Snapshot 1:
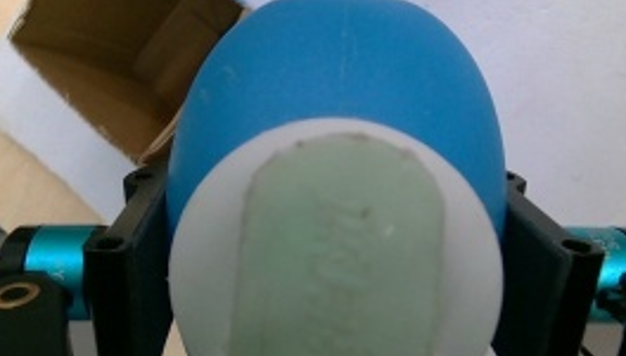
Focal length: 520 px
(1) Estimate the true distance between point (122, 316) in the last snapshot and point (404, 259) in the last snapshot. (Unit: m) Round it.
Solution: Around 0.04 meters, point to point.
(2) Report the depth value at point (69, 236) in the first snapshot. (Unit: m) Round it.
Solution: Roughly 0.08 meters from the viewpoint.
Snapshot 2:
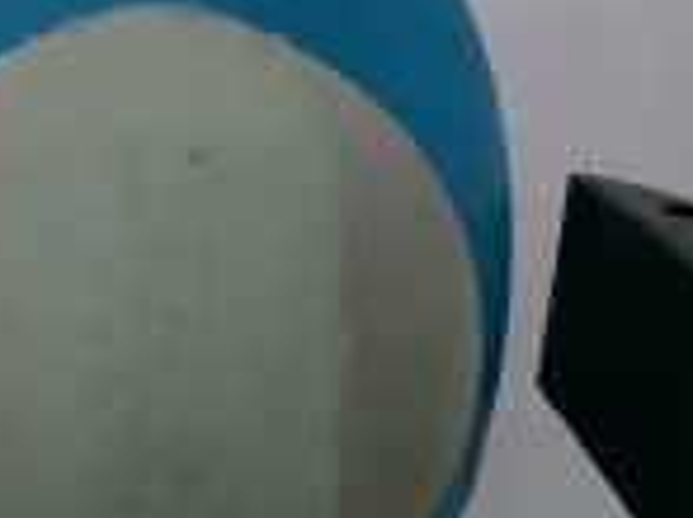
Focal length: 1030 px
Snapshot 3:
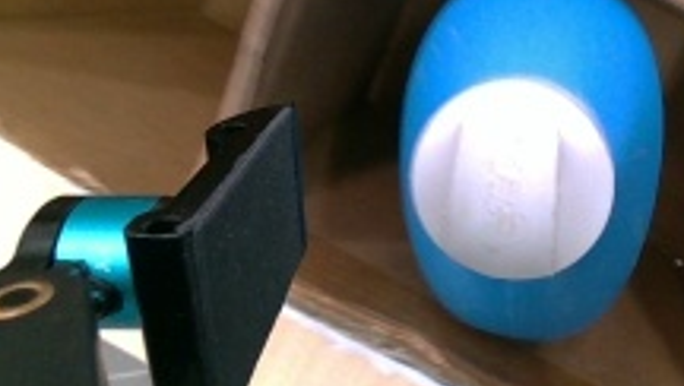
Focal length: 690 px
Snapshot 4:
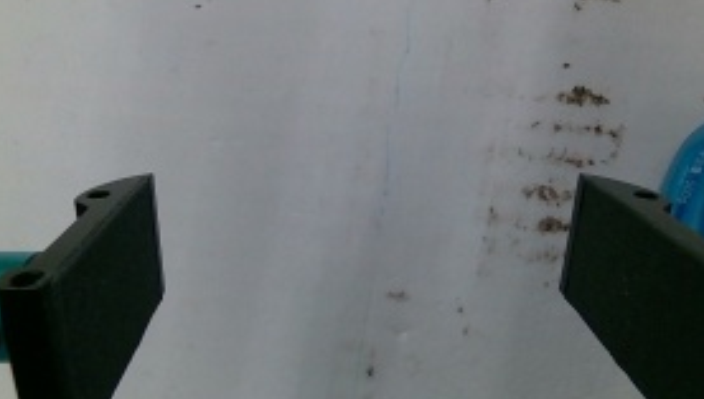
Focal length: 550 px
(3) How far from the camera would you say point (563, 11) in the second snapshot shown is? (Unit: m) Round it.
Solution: Depth: 0.24 meters.
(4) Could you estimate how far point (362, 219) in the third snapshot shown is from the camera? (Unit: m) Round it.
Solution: Estimated at 0.21 meters.
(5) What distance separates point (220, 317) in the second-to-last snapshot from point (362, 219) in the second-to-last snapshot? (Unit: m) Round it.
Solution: About 0.13 meters.
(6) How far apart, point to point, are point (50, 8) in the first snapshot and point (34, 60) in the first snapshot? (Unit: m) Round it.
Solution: Roughly 0.03 meters.
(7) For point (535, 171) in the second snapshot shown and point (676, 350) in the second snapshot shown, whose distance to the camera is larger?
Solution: Looks like point (535, 171) in the second snapshot shown.
